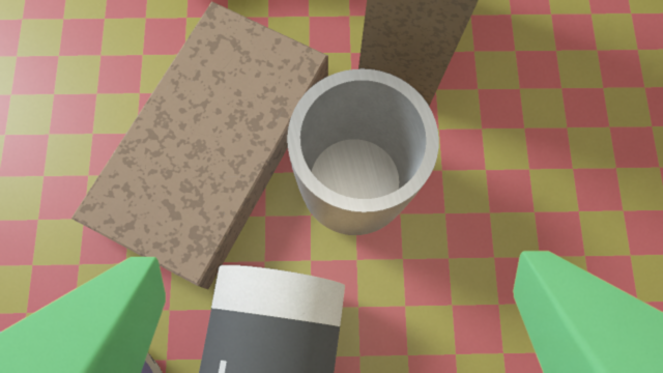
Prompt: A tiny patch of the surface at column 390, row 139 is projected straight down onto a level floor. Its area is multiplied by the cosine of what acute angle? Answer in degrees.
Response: 87

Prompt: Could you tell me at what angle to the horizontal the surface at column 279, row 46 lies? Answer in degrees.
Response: 0

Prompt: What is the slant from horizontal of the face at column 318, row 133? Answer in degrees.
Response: 88

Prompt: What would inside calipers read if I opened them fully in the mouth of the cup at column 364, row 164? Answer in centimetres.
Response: 4.3

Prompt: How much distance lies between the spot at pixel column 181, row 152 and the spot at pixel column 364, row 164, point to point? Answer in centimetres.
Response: 7.8

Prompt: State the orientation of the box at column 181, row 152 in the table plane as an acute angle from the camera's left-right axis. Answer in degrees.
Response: 63

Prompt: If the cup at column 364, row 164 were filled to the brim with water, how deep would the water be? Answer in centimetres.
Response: 5.5

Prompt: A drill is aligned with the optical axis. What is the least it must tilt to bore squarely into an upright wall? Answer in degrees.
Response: 75

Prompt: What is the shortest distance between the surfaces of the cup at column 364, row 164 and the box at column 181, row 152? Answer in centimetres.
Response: 0.9

